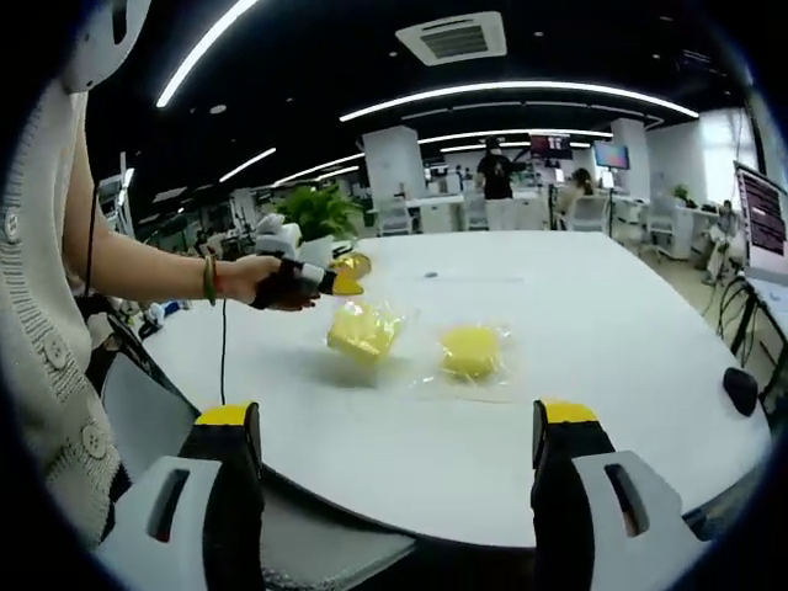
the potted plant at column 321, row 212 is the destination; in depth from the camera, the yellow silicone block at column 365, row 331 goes farther
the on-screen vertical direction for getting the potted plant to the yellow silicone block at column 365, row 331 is down
